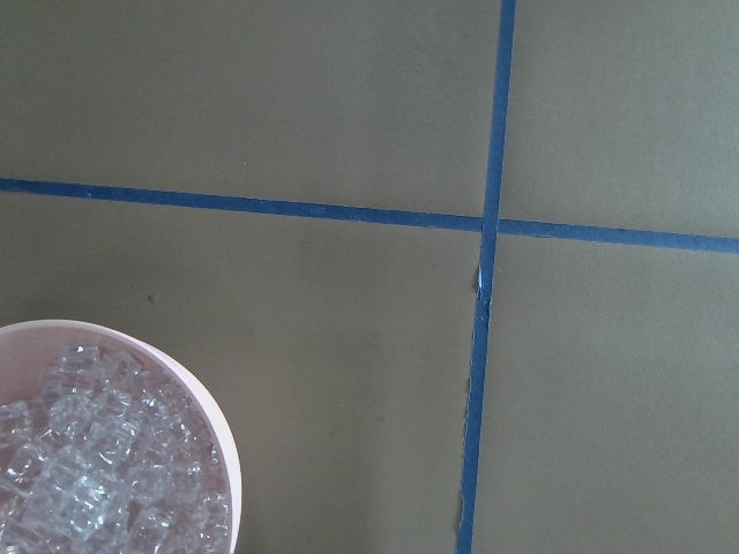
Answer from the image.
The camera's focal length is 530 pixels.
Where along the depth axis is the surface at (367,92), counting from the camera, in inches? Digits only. 15.3
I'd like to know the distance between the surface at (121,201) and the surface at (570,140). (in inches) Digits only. 12.9
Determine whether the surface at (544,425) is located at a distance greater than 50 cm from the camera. no
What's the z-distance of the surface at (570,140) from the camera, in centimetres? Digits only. 37.7
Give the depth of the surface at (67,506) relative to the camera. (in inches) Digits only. 12.7
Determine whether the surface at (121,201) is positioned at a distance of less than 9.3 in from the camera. no
